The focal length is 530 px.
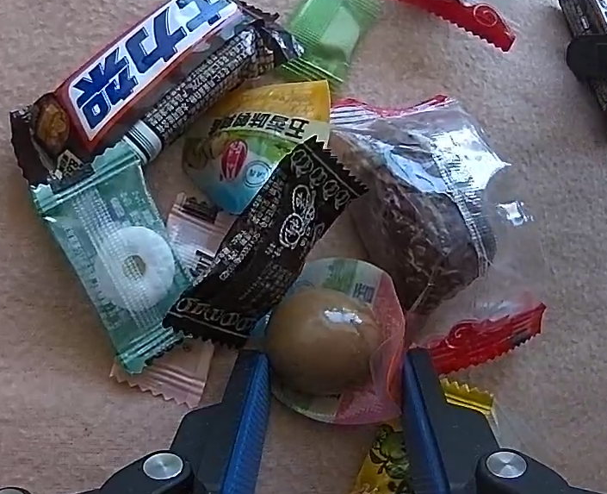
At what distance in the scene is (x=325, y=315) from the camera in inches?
4.49

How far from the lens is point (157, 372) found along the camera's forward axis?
0.391ft

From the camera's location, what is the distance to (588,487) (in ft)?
0.48

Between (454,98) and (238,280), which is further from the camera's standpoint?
(454,98)

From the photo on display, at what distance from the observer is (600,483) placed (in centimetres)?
14.9

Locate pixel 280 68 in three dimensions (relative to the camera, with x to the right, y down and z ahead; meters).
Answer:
(-0.007, -0.052, 0.148)

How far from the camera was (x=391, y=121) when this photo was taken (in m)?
0.14

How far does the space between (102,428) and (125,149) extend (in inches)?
2.52

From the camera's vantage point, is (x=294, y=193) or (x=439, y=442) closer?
(x=439, y=442)

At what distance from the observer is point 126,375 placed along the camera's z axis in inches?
4.58

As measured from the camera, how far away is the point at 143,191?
0.11 m

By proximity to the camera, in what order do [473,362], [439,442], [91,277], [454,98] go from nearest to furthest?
[439,442], [91,277], [473,362], [454,98]

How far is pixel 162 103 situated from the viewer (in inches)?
4.70

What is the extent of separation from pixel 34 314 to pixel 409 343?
0.09 metres

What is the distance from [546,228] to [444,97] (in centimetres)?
5.8

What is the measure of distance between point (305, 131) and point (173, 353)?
6.2 cm

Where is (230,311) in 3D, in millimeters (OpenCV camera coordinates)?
(-16, 14, 116)

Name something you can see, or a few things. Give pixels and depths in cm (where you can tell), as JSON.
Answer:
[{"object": "clear pouch", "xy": [328, 342]}, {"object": "black foil sachet", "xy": [272, 243], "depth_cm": 11.5}, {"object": "white ring candy", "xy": [113, 260]}]
